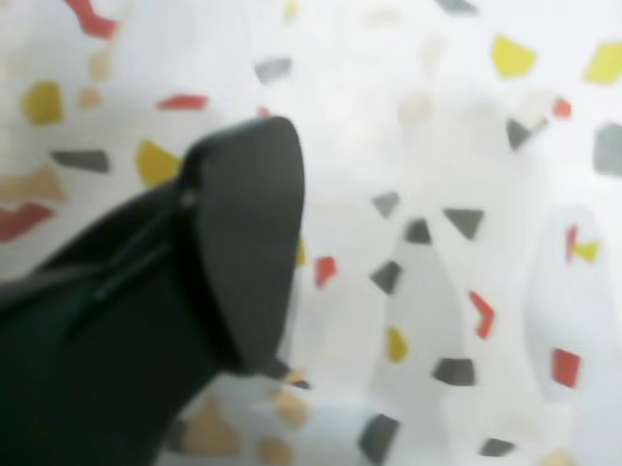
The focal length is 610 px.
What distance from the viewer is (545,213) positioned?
0.141 metres

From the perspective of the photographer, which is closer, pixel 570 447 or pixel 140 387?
pixel 140 387

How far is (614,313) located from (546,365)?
0.021 m

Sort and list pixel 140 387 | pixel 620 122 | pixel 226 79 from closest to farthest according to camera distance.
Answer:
pixel 140 387 → pixel 620 122 → pixel 226 79

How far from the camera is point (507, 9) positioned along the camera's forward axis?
14.8 centimetres

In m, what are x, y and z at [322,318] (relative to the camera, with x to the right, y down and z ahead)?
(0.004, 0.021, 0.160)

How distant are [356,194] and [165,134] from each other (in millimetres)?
56

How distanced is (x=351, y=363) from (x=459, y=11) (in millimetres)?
95

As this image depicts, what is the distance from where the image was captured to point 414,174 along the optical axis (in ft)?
0.505

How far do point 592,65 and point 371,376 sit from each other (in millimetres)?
96

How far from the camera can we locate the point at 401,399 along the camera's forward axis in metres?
0.151

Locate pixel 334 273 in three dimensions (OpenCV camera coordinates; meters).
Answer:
(0.007, 0.010, 0.160)

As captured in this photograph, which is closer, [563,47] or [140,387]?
[140,387]

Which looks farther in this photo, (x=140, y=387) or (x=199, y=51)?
(x=199, y=51)

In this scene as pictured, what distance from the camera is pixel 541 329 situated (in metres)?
0.140

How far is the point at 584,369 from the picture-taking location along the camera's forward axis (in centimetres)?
13.6

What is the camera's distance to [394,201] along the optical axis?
0.155 metres

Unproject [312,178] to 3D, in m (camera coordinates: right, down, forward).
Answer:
(0.001, -0.014, 0.164)

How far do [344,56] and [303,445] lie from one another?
0.100m

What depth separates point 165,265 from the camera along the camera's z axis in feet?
0.264

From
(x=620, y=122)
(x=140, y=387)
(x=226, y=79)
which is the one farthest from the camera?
(x=226, y=79)

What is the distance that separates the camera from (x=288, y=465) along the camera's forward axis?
0.527 feet

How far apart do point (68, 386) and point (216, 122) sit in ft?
0.368
